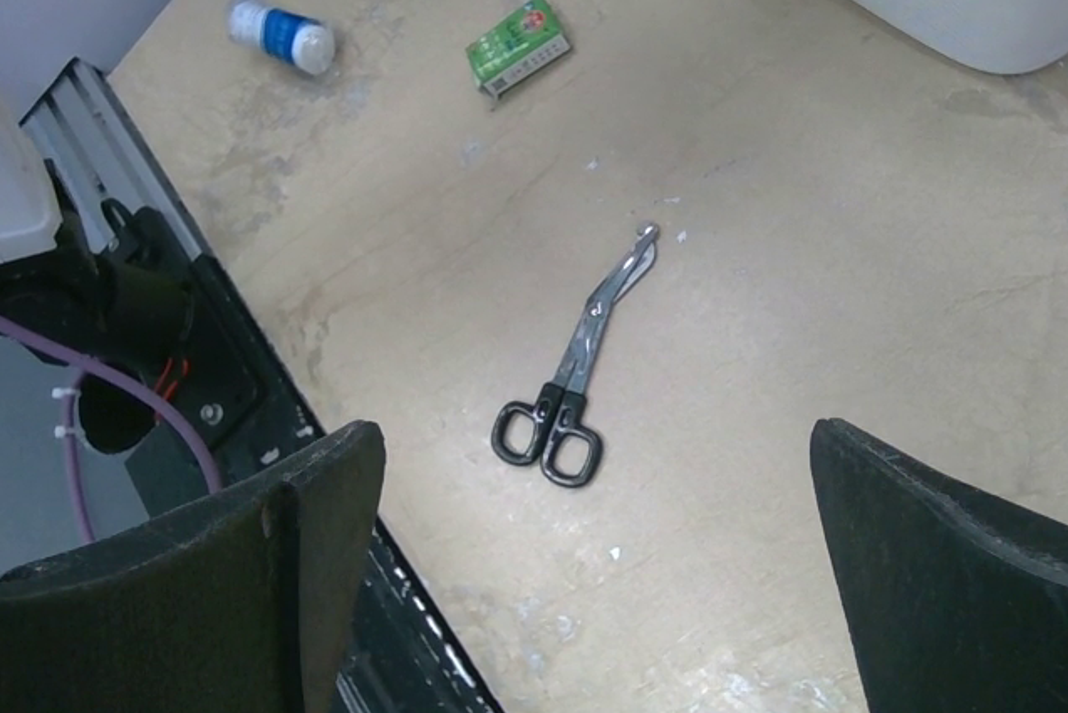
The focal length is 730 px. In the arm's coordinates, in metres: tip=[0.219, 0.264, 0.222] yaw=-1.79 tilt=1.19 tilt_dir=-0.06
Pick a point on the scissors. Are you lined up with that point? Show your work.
Scissors: pixel (557, 408)
Where the gripper would land if lowered vertically: (769, 501)
Offset right in the picture ≈ -0.107 m
Offset up in the picture ≈ 0.051 m
Picture right, in the arm's axes = (cos(yaw), sin(yaw)) = (cos(-1.79), sin(-1.79)) = (-0.217, -0.976)
Picture up, in the arm's axes = (-sin(yaw), cos(yaw)) = (0.976, -0.217)
Move = offset right * picture right + offset up * picture up = -0.107 * (-0.217, -0.976) + 0.051 * (0.976, -0.217) = (0.073, 0.093) m
Target = tip + move = (0.219, 0.264) + (0.073, 0.093) = (0.292, 0.357) m
Distance to move = sqrt(0.073^2 + 0.093^2) = 0.118 m
Lined up (within 0.02 m)? 0.118 >= 0.02, so no
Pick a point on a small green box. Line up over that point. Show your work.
Small green box: pixel (523, 42)
Where the gripper would land if lowered vertically: (769, 501)
Offset right in the picture ≈ -0.119 m
Offset up in the picture ≈ 0.263 m
Picture right, in the arm's axes = (cos(yaw), sin(yaw)) = (cos(-1.79), sin(-1.79)) = (-0.217, -0.976)
Picture up, in the arm's axes = (-sin(yaw), cos(yaw)) = (0.976, -0.217)
Move = offset right * picture right + offset up * picture up = -0.119 * (-0.217, -0.976) + 0.263 * (0.976, -0.217) = (0.283, 0.059) m
Target = tip + move = (0.219, 0.264) + (0.283, 0.059) = (0.502, 0.323) m
Distance to move = sqrt(0.283^2 + 0.059^2) = 0.289 m
Lined up before the move (within 0.02 m)? 0.289 >= 0.02, so no
